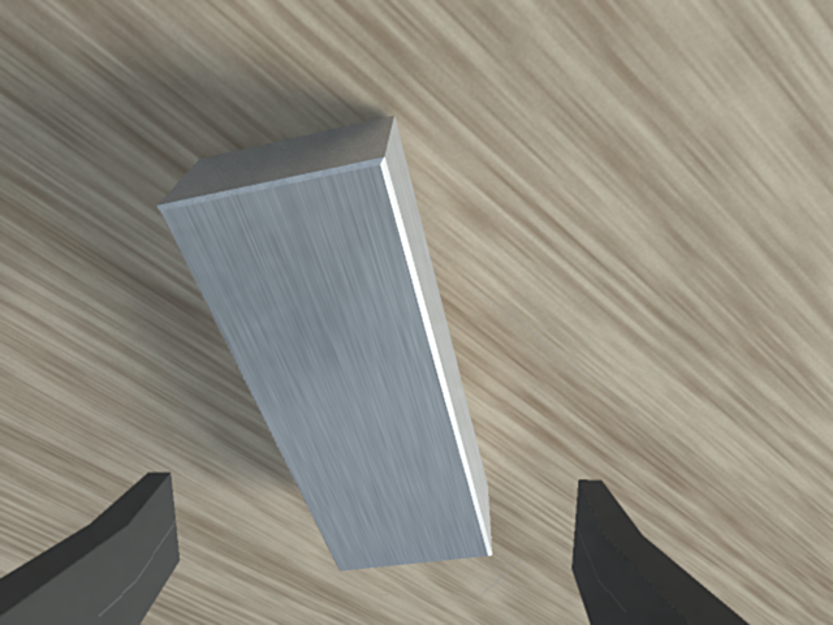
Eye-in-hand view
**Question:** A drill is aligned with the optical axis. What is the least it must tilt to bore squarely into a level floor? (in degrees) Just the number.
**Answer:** 34

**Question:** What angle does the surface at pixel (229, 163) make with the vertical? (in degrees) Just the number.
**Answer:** 0

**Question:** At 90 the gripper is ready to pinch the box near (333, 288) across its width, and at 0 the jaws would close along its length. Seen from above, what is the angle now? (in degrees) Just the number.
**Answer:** 77

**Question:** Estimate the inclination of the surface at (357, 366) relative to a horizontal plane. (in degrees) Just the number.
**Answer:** 0

